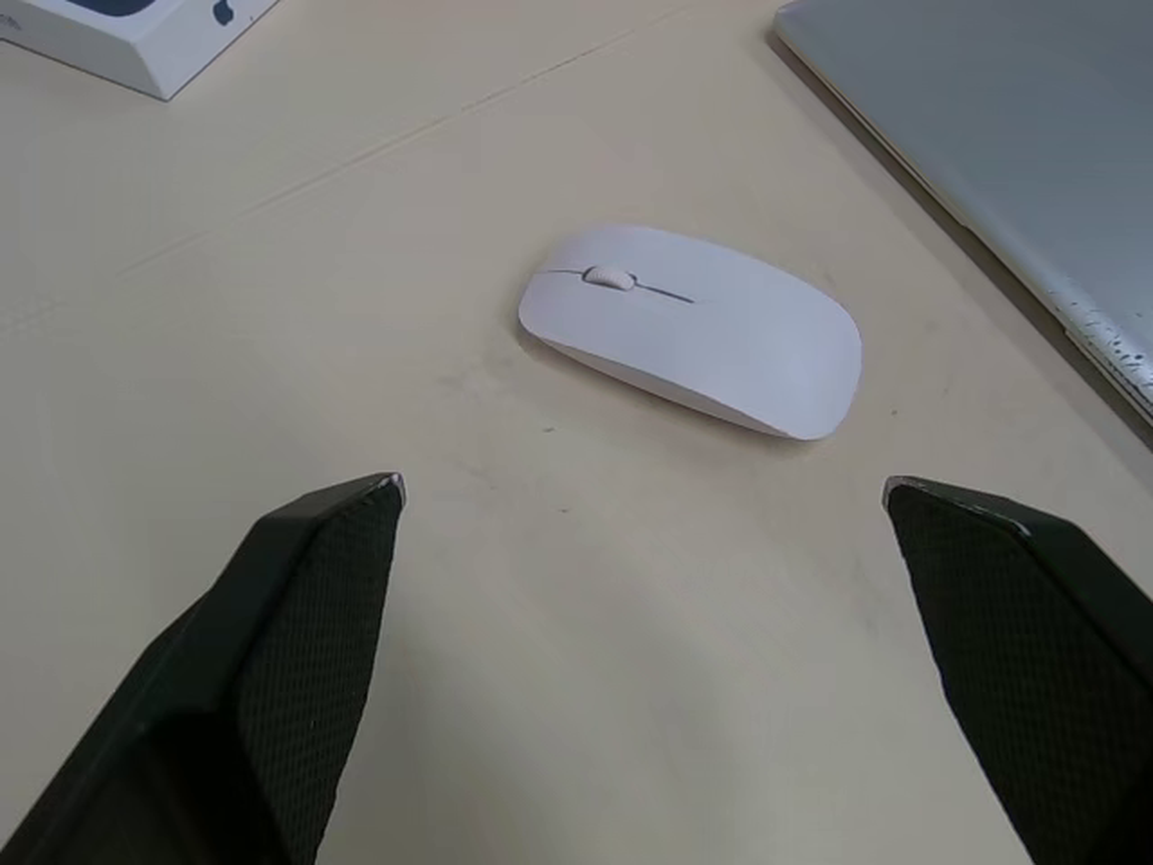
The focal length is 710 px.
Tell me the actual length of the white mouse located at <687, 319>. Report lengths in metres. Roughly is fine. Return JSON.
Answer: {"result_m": 0.11}
